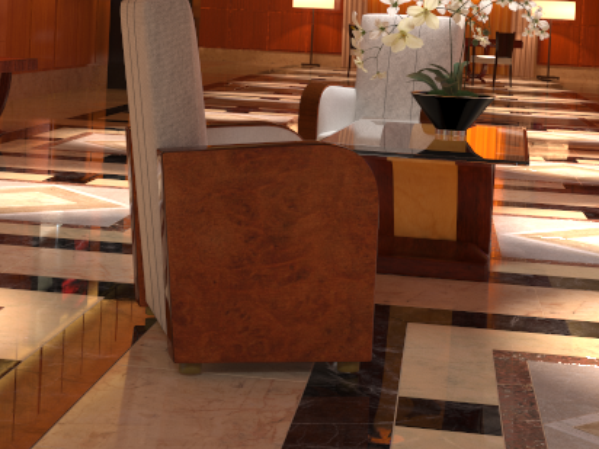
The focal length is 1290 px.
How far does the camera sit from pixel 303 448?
9.32 feet

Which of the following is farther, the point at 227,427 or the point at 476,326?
the point at 476,326

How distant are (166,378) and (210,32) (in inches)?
927

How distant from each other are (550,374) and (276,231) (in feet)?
2.83

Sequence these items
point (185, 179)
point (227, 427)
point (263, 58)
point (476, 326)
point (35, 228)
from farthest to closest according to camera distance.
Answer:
point (263, 58), point (35, 228), point (476, 326), point (185, 179), point (227, 427)

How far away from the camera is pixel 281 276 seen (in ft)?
10.8

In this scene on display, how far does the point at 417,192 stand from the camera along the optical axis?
15.6ft

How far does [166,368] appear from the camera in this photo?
3385 millimetres

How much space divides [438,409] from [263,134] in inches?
42.2

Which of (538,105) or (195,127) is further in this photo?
(538,105)

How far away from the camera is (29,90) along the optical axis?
12880 millimetres

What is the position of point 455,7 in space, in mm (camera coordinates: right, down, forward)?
(629, -867, 5144)

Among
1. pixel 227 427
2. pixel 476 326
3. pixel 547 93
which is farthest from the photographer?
pixel 547 93

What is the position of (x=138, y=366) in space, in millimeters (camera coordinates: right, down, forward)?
(-415, 363, 3381)

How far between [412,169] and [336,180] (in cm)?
141

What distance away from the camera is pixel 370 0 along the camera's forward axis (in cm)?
2582

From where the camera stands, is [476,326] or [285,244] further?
[476,326]

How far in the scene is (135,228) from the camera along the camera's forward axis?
12.5 feet

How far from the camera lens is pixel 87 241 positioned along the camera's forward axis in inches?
200

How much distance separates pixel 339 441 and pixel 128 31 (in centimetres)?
131

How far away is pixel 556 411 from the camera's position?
3.22m

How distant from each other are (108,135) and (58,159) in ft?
5.30

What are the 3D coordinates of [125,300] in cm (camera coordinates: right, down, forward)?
(-55, 24, 413)
